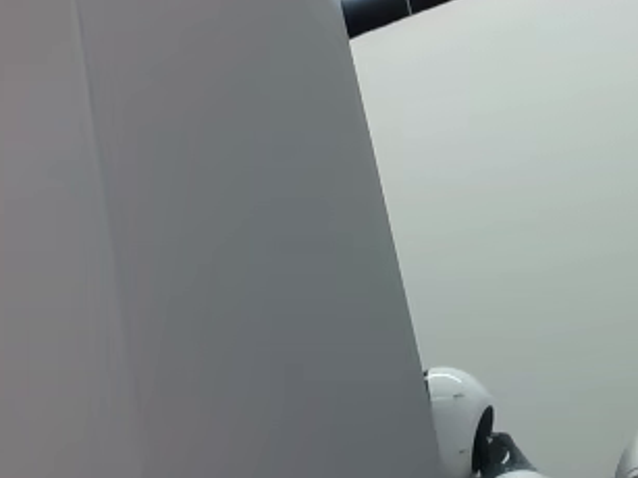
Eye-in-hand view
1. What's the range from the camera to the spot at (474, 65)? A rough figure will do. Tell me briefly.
3.0 metres from the camera.
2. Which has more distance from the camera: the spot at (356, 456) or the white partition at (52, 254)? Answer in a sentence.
The spot at (356, 456) lies farther out.
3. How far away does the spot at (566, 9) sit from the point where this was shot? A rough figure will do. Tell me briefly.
Maybe 2.9 metres.
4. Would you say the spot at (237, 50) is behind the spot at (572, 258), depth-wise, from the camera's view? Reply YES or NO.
NO
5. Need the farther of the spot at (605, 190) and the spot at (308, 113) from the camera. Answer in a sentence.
The spot at (605, 190) is the more distant one.
